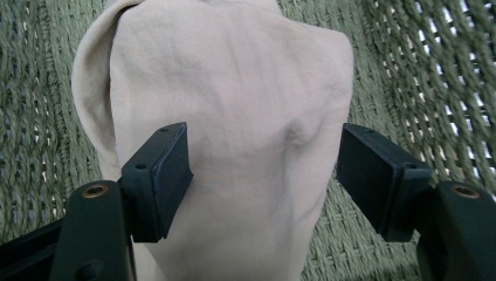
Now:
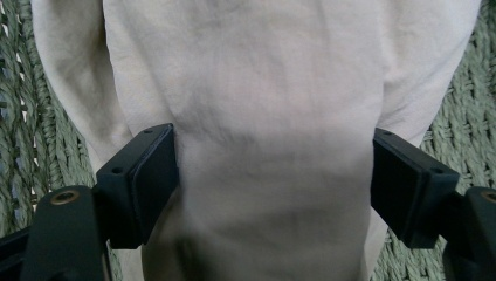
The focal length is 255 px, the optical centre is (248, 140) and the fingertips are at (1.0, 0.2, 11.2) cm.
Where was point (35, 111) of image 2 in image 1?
[56, 138]
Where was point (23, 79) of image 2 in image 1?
[48, 114]
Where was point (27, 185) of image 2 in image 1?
[50, 192]
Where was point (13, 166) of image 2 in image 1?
[41, 178]
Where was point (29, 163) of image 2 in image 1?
[52, 176]
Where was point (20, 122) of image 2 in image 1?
[46, 145]
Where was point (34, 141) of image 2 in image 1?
[54, 160]
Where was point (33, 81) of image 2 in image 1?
[54, 116]
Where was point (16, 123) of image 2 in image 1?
[44, 146]
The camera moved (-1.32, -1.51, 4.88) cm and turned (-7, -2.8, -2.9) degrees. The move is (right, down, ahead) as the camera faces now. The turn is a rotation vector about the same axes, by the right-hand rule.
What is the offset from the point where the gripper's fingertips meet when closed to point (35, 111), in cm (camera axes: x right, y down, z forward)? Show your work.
Match in image 1: (56, 138)
Lens distortion: small
With the camera's turn undone = (56, 138) rotated by (7, 2.8, 2.9) degrees = (74, 98)
Shift in x = 74 - 35 = 39 px
Pixels from centre = 74 - 248 = -174 px
Depth = (focal length * move right - pixels from centre * move ahead) / shift = (255 * (-1.32) - (-174) * 4.88) / 39 = (-336.6 - (-849.12)) / 39 = 512.52 / 39 = 13.1 cm
Right of the camera ~ -11.1 cm
Down from the camera ~ -1.5 cm
From the fingertips = (right, down, depth) - fingertips = (-11.1, -1.5, 13.1) - (1.0, 0.2, 11.2) = (-12.1, -1.7, 1.9) cm
Between the fingers? no
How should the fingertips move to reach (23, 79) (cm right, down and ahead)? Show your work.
Match in image 1: (48, 114)
Lens distortion: small
With the camera's turn undone = (48, 114) rotated by (7, 2.8, 2.9) degrees = (66, 74)
Shift in x = 66 - 23 = 43 px
Pixels from centre = 66 - 248 = -182 px
Depth = (focal length * move right - pixels from centre * move ahead) / shift = (255 * (-1.32) - (-182) * 4.88) / 43 = (-336.6 - (-888.16)) / 43 = 551.56 / 43 = 12.8 cm
Right of the camera = (x - centre x) * depth / focal length = (23 - 248) * 12.8 / 255 = -11.3 cm
Down from the camera = (y - centre y) * depth / focal length = (79 - 140) * 12.8 / 255 = -3.1 cm
From the fingertips = (right, down, depth) - fingertips = (-11.3, -3.1, 12.8) - (1.0, 0.2, 11.2) = (-12.3, -3.3, 1.6) cm
Between the fingers? no
